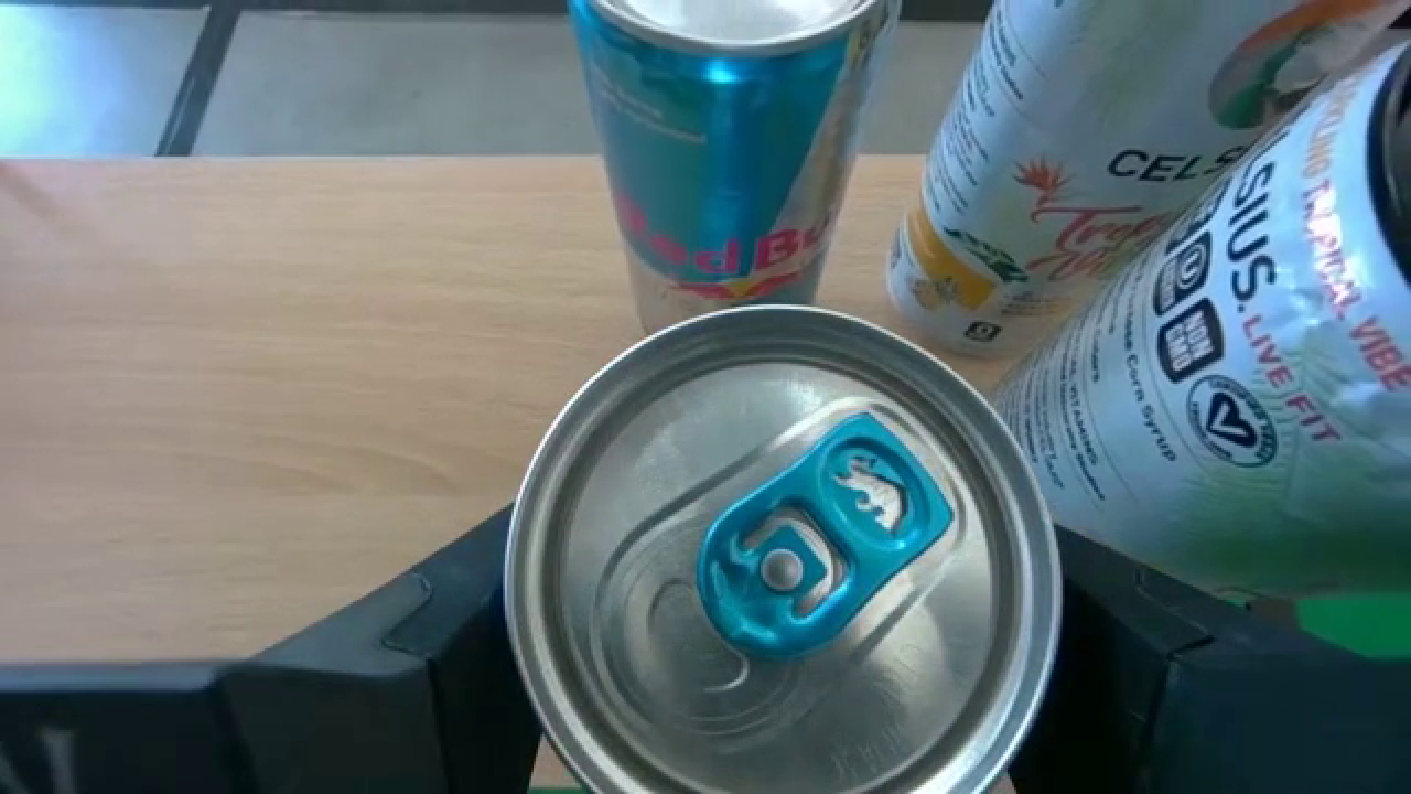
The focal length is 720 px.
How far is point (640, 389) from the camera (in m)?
0.081
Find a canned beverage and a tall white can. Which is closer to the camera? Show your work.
Canned beverage: pixel (781, 592), depth ≈ 7.2 cm
Tall white can: pixel (1118, 95), depth ≈ 11.8 cm
Depths: 7.2 < 11.8
Answer: canned beverage
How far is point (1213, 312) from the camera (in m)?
0.085
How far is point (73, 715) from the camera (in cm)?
3.3
